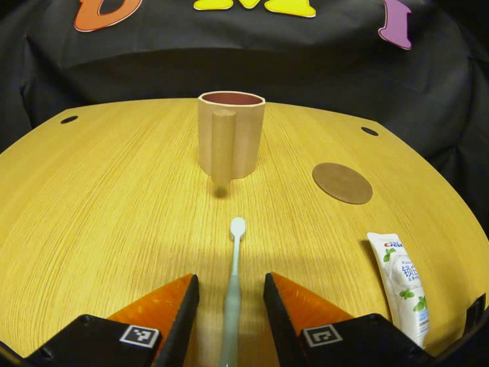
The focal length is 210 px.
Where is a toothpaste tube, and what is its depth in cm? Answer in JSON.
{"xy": [397, 270], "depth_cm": 12.8}
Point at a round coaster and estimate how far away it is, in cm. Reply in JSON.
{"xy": [339, 181], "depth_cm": 25.4}
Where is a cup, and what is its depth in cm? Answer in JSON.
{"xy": [232, 128], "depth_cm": 17.3}
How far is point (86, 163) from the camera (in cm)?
25.2
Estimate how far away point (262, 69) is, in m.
0.476
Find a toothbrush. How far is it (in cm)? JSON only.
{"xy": [232, 299], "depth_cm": 13.2}
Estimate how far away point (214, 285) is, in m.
0.147
